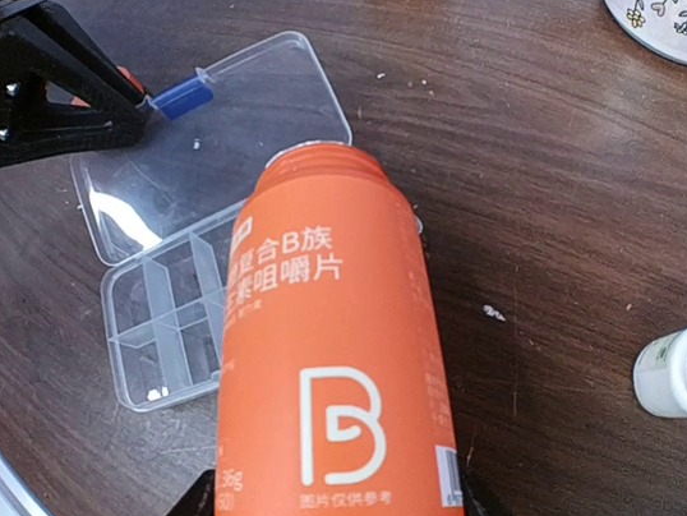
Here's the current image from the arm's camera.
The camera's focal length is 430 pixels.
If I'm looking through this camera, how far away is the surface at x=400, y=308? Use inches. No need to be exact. 3 inches
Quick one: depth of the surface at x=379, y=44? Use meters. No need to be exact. 0.21 meters
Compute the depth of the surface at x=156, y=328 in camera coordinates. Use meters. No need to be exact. 0.16 meters
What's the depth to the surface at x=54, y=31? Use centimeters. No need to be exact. 15 centimeters
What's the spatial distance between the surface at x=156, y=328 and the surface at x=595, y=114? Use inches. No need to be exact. 8 inches
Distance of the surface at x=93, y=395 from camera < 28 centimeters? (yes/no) yes
